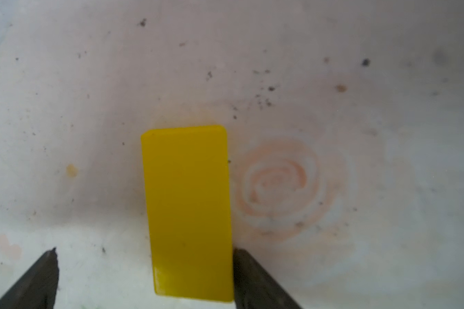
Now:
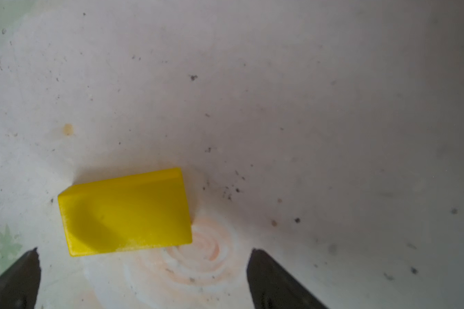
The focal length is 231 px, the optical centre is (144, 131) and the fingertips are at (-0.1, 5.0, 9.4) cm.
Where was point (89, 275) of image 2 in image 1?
[189, 302]
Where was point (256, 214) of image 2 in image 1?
[313, 95]
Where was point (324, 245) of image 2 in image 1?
[423, 62]
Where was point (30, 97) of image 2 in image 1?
[23, 169]
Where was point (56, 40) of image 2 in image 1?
[11, 101]
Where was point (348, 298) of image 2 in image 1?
out of view
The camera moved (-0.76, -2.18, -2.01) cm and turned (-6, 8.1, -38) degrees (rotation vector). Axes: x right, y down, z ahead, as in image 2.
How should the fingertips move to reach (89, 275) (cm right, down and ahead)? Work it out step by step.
Match in image 1: (189, 302)
Lens distortion: small, but non-square pixels can throw off triangulation
Estimated depth ≈ 13.0 cm
Right of the camera ≈ -3.1 cm
Down from the camera ≈ 7.6 cm
Offset = (right, down, depth) - fingertips = (-3.1, 7.6, 13.0) - (-0.1, 5.0, 9.4) = (-3.0, 2.6, 3.6) cm
Between the fingers? no
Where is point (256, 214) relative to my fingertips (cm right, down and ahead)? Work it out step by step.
Match in image 1: (313, 95)
Lens distortion: small, but non-square pixels can throw off triangulation
Estimated depth ≈ 11.1 cm
Right of the camera ≈ 5.4 cm
Down from the camera ≈ 3.7 cm
Offset = (right, down, depth) - fingertips = (5.4, 3.7, 11.1) - (-0.1, 5.0, 9.4) = (5.5, -1.3, 1.7) cm
Between the fingers? no
